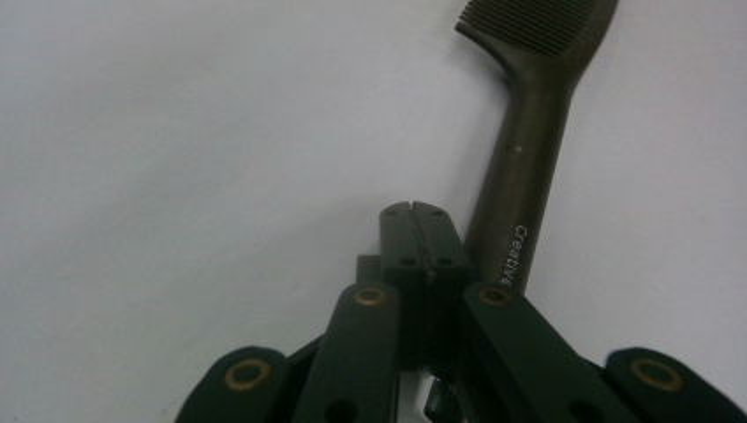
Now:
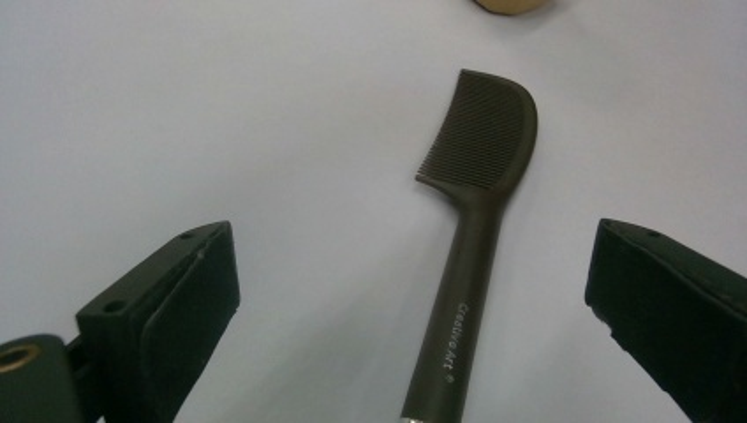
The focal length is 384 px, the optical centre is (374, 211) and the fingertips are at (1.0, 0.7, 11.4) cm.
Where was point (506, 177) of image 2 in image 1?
[579, 44]
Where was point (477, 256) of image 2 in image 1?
[536, 154]
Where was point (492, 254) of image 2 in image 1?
[553, 152]
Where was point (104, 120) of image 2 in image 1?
out of view
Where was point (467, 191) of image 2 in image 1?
[526, 57]
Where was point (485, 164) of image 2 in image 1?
[552, 21]
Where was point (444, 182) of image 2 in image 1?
[496, 39]
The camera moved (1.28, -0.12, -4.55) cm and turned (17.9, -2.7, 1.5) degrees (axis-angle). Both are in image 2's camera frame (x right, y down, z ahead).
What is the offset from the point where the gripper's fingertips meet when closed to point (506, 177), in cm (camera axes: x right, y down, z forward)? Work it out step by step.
In image 1: (579, 44)
Lens distortion: small
Without the rotation = (579, 44) rotated by (-17.9, 2.7, -1.5) degrees = (582, 166)
Disparity in x = 582 - 506 = 76 px
Pixels from centre = 582 - 374 = 208 px
Depth = (focal length * move right - pixels from centre * move ahead) / disparity = (384 * 1.28 - 208 * (-4.55)) / 76 = (491.52 - (-946.4)) / 76 = 1437.92 / 76 = 18.9 cm
Right of the camera = (x - centre x) * depth / focal length = (506 - 374) * 18.9 / 384 = 6.5 cm
Down from the camera = (y - centre y) * depth / focal length = (177 - 211) * 18.9 / 384 = -1.7 cm
From the fingertips = (right, down, depth) - fingertips = (6.5, -1.7, 18.9) - (1.0, 0.7, 11.4) = (5.5, -2.4, 7.5) cm
Would closing now pinch that exact spot? no
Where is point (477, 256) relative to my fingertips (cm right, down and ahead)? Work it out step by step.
In image 1: (536, 154)
Lens distortion: small
Without the rotation = (536, 154) rotated by (-17.9, 2.7, -1.5) degrees = (558, 270)
Disparity in x = 558 - 477 = 81 px
Pixels from centre = 558 - 374 = 184 px
Depth = (focal length * move right - pixels from centre * move ahead) / disparity = (384 * 1.28 - 184 * (-4.55)) / 81 = (491.52 - (-837.2)) / 81 = 1328.72 / 81 = 16.4 cm
Right of the camera = (x - centre x) * depth / focal length = (477 - 374) * 16.4 / 384 = 4.4 cm
Down from the camera = (y - centre y) * depth / focal length = (256 - 211) * 16.4 / 384 = 1.9 cm
From the fingertips = (right, down, depth) - fingertips = (4.4, 1.9, 16.4) - (1.0, 0.7, 11.4) = (3.4, 1.2, 5.0) cm
Would closing now pinch that exact spot? no
